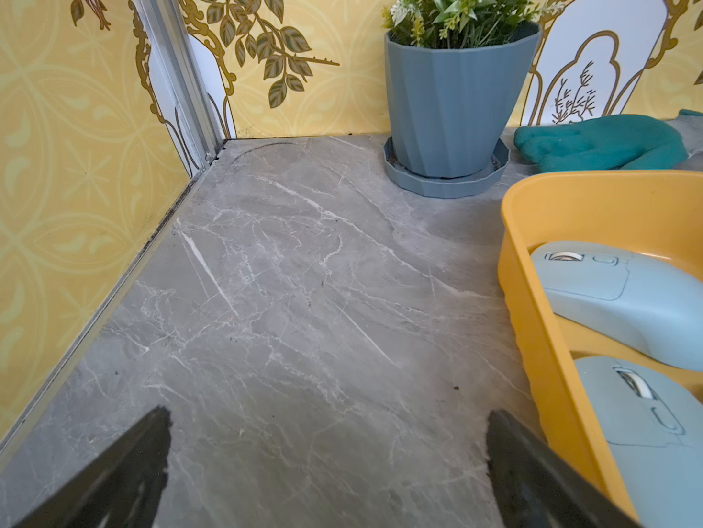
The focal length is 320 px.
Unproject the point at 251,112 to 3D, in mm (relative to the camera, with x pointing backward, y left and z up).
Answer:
(-470, 154, 219)

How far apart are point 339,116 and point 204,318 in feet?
1.123

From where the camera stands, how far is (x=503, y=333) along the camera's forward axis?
0.767ft

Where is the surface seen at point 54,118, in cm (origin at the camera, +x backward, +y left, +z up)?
(-26.2, 27.1, 12.5)

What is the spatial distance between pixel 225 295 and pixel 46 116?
8.69 inches

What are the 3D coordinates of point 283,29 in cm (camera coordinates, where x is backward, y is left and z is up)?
(-39.6, 9.0, 28.6)

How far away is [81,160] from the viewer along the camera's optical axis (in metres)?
0.291

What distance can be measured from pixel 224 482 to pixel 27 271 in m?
0.241

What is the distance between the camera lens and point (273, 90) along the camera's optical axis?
0.447 metres

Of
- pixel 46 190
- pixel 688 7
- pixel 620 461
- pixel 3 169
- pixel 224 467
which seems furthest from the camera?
pixel 688 7

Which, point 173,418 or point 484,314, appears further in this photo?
point 484,314

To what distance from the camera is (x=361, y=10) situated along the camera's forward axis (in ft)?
1.248

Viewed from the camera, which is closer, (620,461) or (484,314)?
(620,461)

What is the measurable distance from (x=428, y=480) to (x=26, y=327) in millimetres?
328

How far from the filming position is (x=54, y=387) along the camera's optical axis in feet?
0.710

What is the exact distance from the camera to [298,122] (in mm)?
477

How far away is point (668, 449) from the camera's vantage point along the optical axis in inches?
5.88

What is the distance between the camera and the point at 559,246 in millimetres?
249

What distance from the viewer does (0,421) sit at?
0.237 meters

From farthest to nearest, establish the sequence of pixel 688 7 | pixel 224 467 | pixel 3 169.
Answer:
pixel 688 7 > pixel 3 169 > pixel 224 467

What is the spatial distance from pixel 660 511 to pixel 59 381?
0.340 meters

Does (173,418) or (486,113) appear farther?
(486,113)

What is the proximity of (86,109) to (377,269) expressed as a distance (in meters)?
0.324
